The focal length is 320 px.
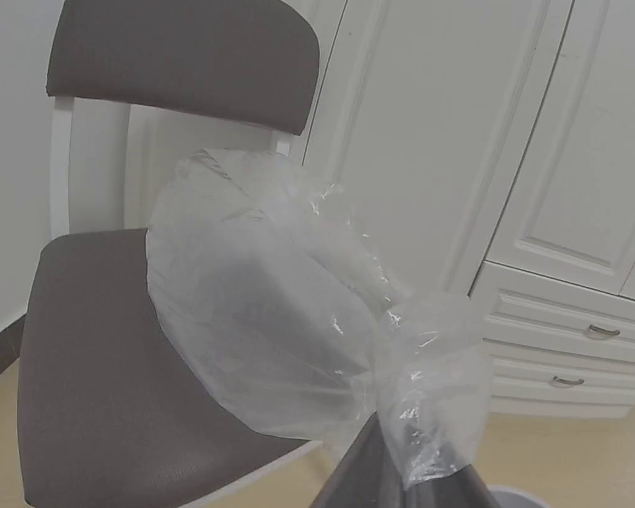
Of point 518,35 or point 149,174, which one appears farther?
point 149,174

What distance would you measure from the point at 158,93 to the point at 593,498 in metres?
1.183

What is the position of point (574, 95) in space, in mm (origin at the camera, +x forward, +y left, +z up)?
(436, -467, 309)

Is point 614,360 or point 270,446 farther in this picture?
point 614,360

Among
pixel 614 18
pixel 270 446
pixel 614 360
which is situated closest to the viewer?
pixel 270 446

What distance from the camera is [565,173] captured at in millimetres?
495

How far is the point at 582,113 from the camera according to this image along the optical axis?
1.457ft

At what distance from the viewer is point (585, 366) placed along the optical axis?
25.31 inches

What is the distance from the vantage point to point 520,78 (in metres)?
0.454

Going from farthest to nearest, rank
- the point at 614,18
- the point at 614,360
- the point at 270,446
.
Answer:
the point at 614,360, the point at 614,18, the point at 270,446

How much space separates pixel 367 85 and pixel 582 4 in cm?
45.5

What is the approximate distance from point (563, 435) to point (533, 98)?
91.7 cm

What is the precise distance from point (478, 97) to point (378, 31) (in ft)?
0.702

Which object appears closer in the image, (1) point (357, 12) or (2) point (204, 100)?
(2) point (204, 100)

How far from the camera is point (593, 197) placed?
497 millimetres

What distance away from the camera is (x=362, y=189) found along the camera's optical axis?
0.594 meters

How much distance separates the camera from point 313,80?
50.4cm

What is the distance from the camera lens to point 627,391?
653 mm

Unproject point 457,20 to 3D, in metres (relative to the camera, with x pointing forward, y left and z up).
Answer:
(0.444, -0.221, 0.413)

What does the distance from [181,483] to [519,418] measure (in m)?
0.936

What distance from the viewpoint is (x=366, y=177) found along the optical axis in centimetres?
58.4

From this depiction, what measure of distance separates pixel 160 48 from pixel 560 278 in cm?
83.0

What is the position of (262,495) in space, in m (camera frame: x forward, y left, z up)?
(0.525, 0.125, -0.443)
